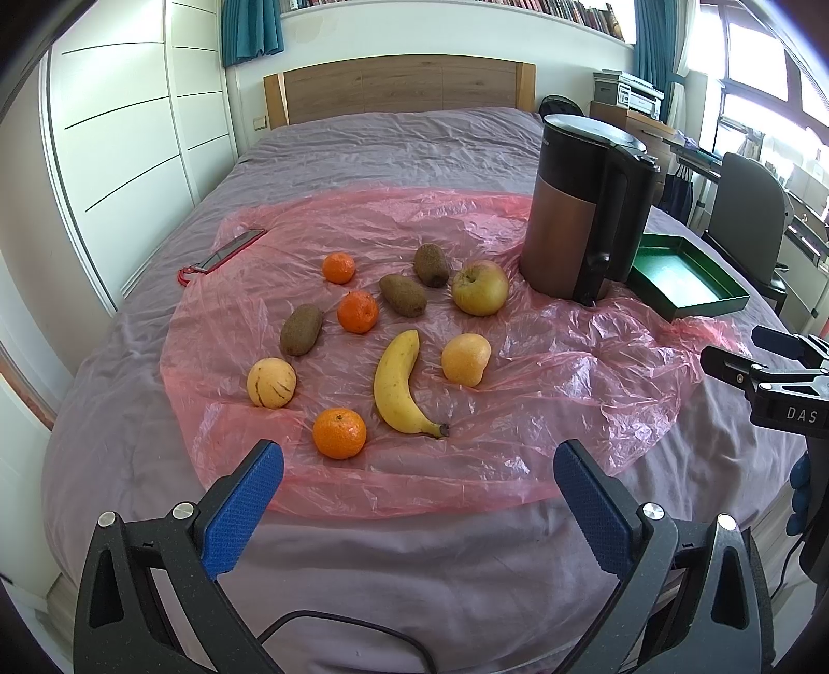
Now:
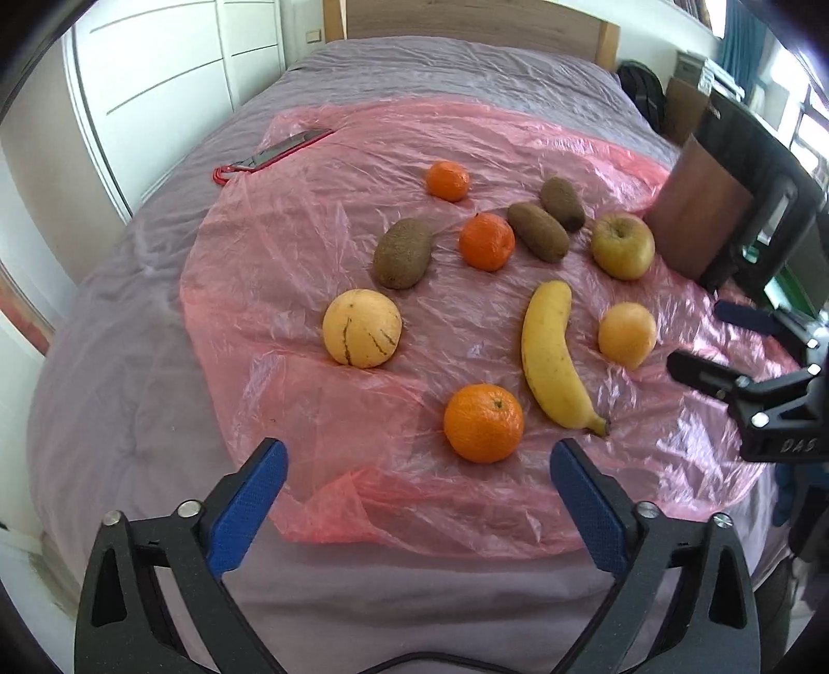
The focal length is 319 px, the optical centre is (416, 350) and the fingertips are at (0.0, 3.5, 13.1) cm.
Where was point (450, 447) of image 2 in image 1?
[318, 450]
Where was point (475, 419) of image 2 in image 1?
[323, 428]
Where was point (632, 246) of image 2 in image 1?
[478, 288]
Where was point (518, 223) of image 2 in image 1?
[385, 292]
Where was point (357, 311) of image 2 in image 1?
[263, 372]
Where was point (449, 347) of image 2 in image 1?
[324, 389]
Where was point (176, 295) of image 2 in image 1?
[158, 372]
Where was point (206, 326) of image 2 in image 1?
[178, 390]
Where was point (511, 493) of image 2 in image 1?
[355, 477]
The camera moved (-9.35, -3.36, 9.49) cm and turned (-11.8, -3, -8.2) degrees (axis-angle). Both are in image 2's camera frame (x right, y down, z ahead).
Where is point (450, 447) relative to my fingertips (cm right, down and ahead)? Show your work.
Same point in image 1: (318, 450)
Lens distortion: too large to triangulate
Depth by eye ~ 16.6 cm
Right of the camera ~ 1.9 cm
Down from the camera ~ 5.2 cm
Offset = (right, down, depth) - fingertips = (1.9, 5.2, 16.6) - (0.0, 3.5, 13.1) = (1.9, 1.7, 3.5) cm
Between the fingers? no
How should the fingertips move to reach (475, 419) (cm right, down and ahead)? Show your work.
Same point in image 1: (323, 428)
Lens distortion: small
Without the rotation = (323, 428) rotated by (11.8, 3, 8.2) degrees = (338, 348)
Shift in x = 338 - 475 = -137 px
Pixels from centre = 338 - 416 = -78 px
Depth = (focal length * move right - pixels from centre * move ahead) / shift = (319 * (-9.35) - (-78) * 9.49) / (-137) = (-2982.65 - (-740.22)) / (-137) = -2242.43 / (-137) = 16.4 cm
Right of the camera = (x - centre x) * depth / focal length = (475 - 416) * 16.4 / 319 = 3.0 cm
Down from the camera = (y - centre y) * depth / focal length = (419 - 350) * 16.4 / 319 = 3.5 cm
Offset = (right, down, depth) - fingertips = (3.0, 3.5, 16.4) - (0.0, 3.5, 13.1) = (3.0, 0.0, 3.3) cm
Between the fingers? no
